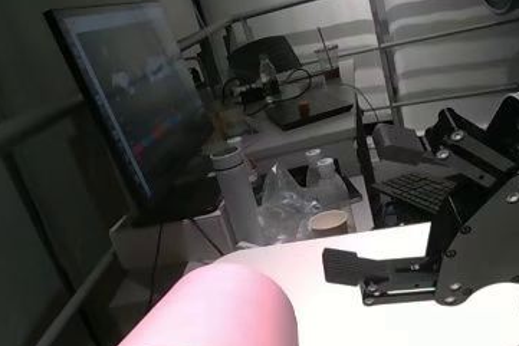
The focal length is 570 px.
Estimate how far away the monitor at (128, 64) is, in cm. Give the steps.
Physical span ≈ 36.1 cm
Endpoints: (100, 6), (180, 171)
Span in the image = √((180 − 100)² + (171 − 6)²) = 183 px
Distance from the camera = focal length × physical span ÷ span in the image = 570 × 36.1 ÷ 183 = 112.4 cm
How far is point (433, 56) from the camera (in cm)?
292.7
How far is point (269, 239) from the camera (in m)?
1.18
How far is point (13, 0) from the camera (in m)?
1.41
